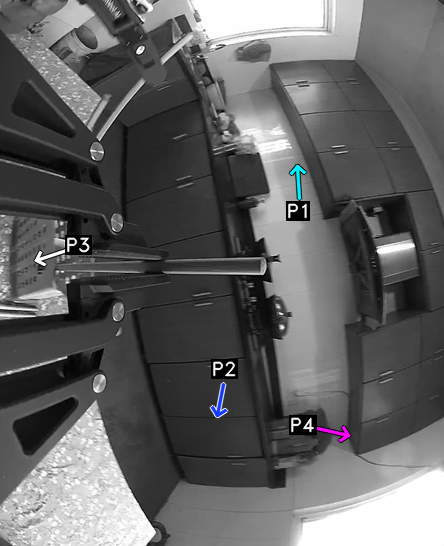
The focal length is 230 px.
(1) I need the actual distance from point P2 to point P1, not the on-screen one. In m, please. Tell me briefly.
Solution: From point P2 to point P1 it is 2.08 m.
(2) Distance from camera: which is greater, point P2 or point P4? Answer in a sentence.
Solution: Between point P2 and point P4, the one lying at greater depth is point P4.
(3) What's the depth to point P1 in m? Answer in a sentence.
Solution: Along the camera's viewing axis, point P1 is 1.84 m out.
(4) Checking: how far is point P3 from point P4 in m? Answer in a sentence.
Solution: The distance from point P3 to point P4 is 2.48 m.
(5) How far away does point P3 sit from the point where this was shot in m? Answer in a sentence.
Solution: From where the picture was taken, point P3 is about 0.22 m away.
